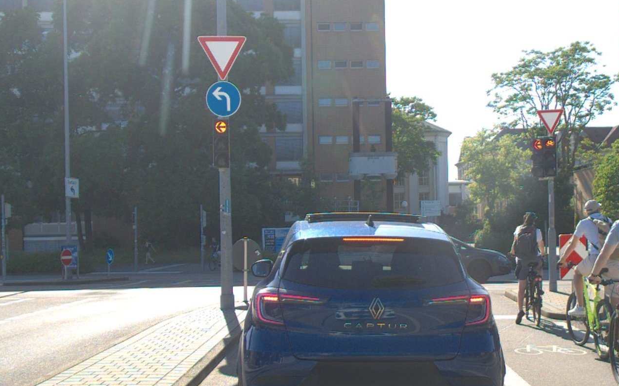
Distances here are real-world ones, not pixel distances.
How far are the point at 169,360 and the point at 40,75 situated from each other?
46.9 metres

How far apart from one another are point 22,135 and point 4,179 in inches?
171

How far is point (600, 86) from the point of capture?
214 ft

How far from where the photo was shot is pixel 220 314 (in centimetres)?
1278

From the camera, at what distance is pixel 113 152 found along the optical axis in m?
50.0

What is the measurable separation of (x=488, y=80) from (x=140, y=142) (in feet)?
102

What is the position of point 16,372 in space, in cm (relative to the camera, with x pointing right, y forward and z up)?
(-314, 872, -185)

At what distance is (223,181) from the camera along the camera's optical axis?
173ft

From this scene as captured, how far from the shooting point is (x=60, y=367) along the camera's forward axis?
8851 mm

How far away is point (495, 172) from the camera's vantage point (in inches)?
2966

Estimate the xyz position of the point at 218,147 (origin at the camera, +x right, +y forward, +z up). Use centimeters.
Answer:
(-611, 5430, 292)

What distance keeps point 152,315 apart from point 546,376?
324 inches

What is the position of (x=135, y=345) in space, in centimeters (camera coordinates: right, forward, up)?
(-206, 951, -172)

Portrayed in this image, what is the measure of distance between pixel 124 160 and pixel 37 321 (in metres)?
36.9

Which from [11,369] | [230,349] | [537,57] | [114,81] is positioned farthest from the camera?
[537,57]

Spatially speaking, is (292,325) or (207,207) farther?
(207,207)

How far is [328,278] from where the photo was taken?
4.93 metres

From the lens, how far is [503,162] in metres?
75.1

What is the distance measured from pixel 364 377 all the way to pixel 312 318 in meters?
0.47

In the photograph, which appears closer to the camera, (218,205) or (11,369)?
(11,369)

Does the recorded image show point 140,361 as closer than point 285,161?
Yes

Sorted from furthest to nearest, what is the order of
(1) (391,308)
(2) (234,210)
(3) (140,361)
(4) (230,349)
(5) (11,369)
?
(2) (234,210) → (4) (230,349) → (5) (11,369) → (3) (140,361) → (1) (391,308)

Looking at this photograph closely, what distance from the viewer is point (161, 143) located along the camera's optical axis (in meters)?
51.3
